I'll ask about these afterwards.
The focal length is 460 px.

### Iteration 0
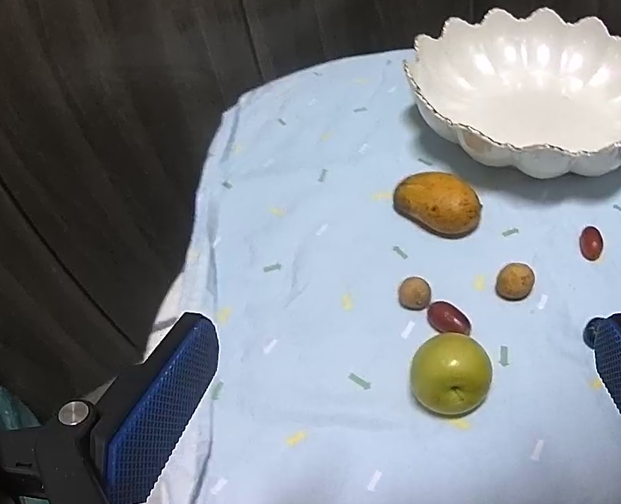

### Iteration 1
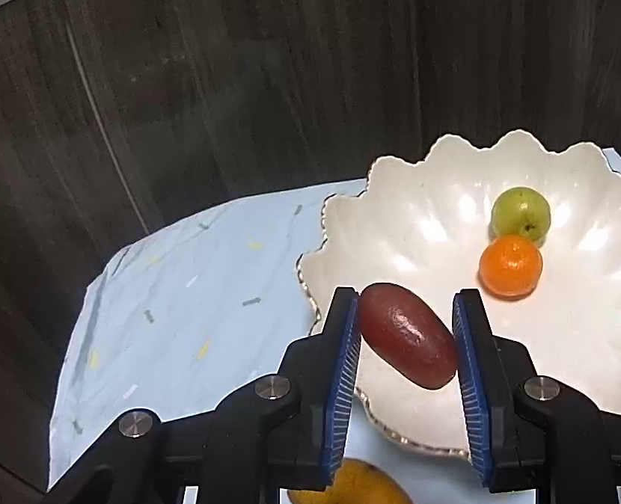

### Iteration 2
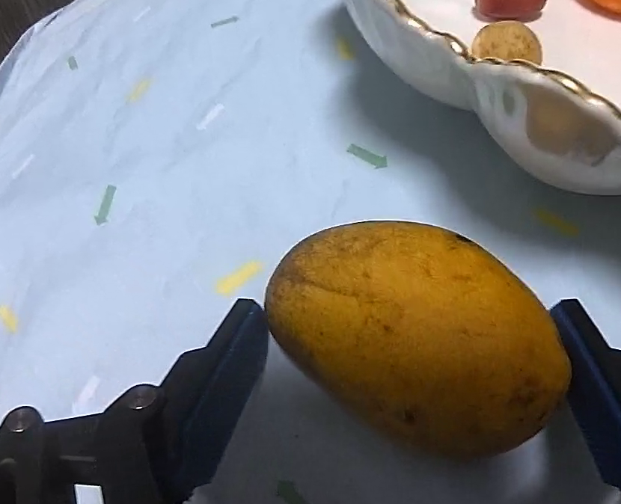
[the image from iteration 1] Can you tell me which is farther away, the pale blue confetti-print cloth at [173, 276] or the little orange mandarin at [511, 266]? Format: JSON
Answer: {"estimate": "pale blue confetti-print cloth"}
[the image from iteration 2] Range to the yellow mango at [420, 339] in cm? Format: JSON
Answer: {"estimate_cm": 8.6}
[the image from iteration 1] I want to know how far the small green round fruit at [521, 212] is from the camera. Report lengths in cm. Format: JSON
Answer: {"estimate_cm": 31.3}
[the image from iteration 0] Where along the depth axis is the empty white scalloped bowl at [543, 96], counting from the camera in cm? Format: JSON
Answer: {"estimate_cm": 43.0}
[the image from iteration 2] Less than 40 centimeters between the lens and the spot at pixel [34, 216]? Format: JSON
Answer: {"estimate": true}
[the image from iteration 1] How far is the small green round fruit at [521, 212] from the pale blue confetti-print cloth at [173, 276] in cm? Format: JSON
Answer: {"estimate_cm": 29.5}
